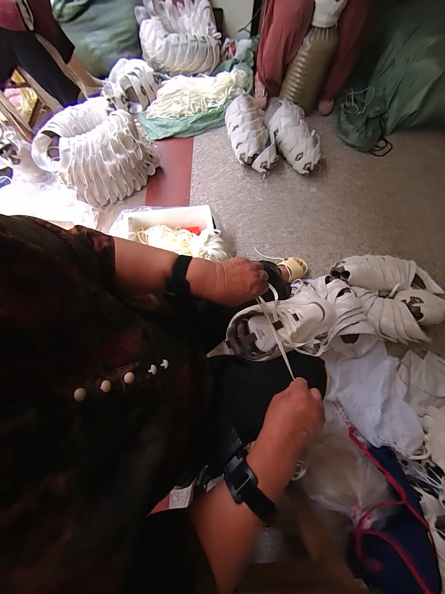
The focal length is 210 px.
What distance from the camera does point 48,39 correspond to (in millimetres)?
1056

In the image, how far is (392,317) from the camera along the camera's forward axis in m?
0.746

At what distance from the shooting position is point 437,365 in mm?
842

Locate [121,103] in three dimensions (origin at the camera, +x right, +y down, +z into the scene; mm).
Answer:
(-580, -1114, 1201)

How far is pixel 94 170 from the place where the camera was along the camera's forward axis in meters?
0.903

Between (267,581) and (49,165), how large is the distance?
5.159 ft

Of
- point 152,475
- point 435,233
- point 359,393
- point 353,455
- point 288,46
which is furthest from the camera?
point 435,233

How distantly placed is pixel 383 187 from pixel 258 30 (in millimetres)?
1252

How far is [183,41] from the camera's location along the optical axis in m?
1.127

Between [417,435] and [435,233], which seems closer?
[417,435]

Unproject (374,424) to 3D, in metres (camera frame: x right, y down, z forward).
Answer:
(0.505, 0.426, 0.696)

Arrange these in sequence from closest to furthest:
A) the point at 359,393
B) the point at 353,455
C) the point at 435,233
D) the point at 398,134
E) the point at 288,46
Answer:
the point at 353,455
the point at 359,393
the point at 288,46
the point at 435,233
the point at 398,134

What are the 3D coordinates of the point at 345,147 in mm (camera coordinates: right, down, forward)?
(667, -810, 1132)

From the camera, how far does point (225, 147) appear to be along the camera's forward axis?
1.124 metres

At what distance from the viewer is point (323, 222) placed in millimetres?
1022

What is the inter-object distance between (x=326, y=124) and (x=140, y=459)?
1.612m

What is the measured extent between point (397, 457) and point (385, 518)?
0.835 feet

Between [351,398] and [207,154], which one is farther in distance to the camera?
[207,154]

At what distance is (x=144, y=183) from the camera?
1062 millimetres

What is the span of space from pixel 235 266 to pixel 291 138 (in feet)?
3.293

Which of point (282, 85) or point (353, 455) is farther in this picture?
point (282, 85)

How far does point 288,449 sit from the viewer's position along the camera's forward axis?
0.281m

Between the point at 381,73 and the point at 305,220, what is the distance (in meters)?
0.919
